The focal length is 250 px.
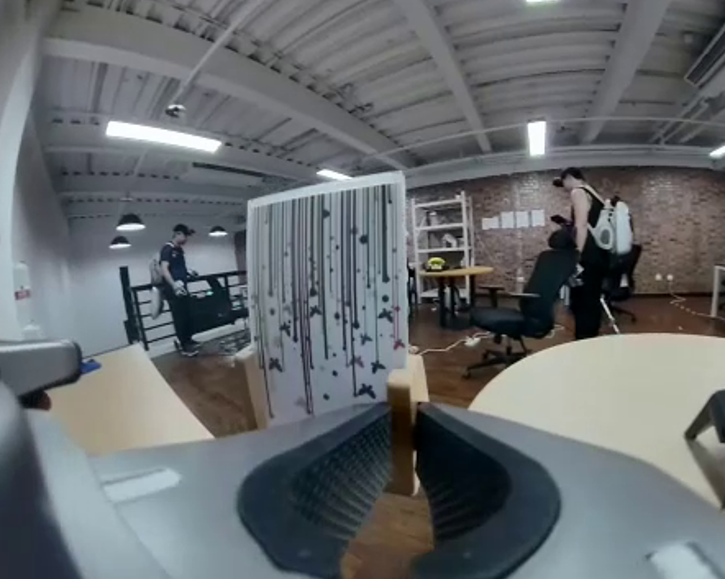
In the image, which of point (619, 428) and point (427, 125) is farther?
point (427, 125)

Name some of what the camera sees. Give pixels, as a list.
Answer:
- card holder (330, 299)

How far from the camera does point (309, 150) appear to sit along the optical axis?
3995mm

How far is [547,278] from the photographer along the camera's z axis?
1.462 m

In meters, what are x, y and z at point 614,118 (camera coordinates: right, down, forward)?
(2.810, -2.007, 1.566)

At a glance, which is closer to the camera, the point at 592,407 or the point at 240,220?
the point at 592,407

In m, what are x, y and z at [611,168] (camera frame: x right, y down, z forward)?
(4.058, -2.056, 2.582)

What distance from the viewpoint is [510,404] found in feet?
1.225

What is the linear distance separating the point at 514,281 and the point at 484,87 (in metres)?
3.160

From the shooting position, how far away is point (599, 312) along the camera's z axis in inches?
56.09

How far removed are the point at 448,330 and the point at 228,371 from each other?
253.1 centimetres

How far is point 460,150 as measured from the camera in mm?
3965

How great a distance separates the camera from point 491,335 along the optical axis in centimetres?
250.7

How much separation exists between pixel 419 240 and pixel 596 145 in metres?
3.537

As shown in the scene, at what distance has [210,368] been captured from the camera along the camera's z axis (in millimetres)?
2579

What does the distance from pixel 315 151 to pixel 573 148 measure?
4.292 metres

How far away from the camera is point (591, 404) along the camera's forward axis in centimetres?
30.5
